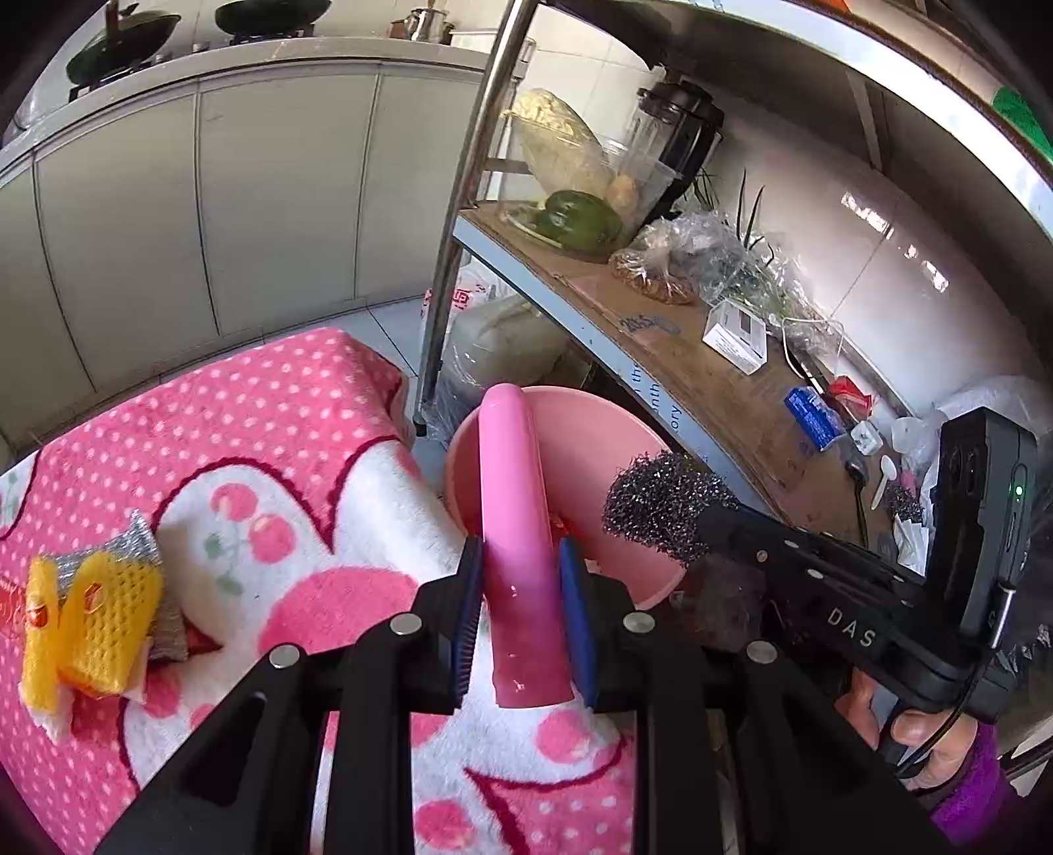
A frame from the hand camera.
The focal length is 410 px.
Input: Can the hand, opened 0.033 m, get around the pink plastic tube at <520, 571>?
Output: yep
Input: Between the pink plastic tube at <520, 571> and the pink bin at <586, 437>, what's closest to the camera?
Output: pink plastic tube
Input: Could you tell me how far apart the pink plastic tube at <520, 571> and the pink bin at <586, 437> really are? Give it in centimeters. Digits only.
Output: 32.3
